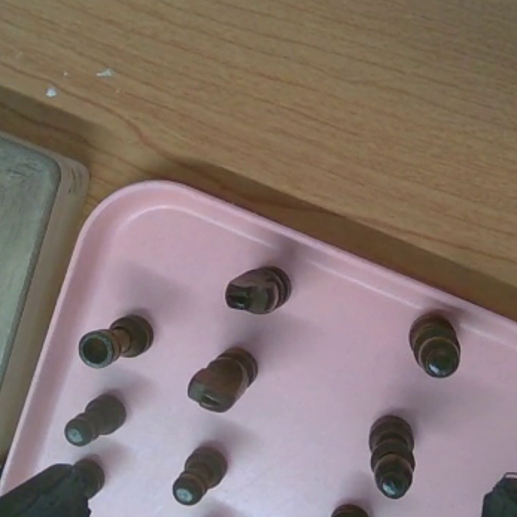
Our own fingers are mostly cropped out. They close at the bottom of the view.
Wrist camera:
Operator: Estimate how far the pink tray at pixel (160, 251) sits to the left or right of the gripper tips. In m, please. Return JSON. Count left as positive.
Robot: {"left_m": 0.051}
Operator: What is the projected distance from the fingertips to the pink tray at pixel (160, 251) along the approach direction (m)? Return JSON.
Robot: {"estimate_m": 0.141}
